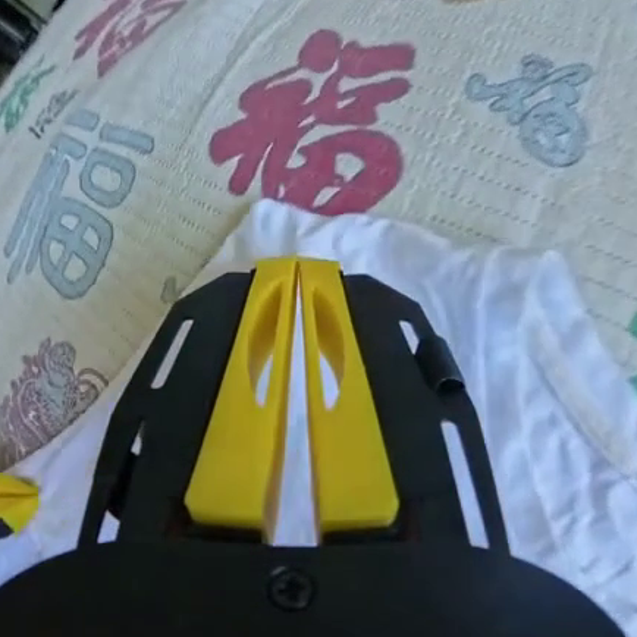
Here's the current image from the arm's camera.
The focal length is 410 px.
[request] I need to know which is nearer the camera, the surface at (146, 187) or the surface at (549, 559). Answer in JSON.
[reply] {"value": "surface at (549, 559)"}
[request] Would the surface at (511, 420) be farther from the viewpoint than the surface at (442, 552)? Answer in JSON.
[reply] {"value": true}
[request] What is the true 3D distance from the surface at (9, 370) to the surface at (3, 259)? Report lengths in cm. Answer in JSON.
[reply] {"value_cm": 10.8}
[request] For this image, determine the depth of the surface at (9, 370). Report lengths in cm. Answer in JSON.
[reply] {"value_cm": 27.9}
